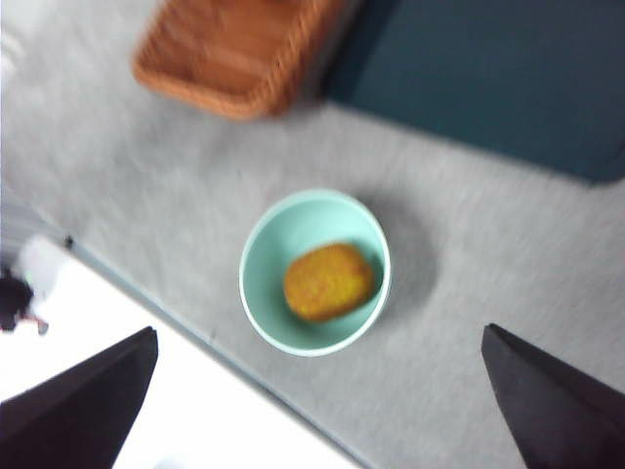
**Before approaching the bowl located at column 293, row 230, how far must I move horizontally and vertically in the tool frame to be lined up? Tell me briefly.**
You'd move 2.3 cm left and 5.6 cm down.

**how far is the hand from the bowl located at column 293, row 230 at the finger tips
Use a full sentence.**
The gap between the jaw tips and the bowl is about 24.1 cm.

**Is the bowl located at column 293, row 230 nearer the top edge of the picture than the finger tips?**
Yes.

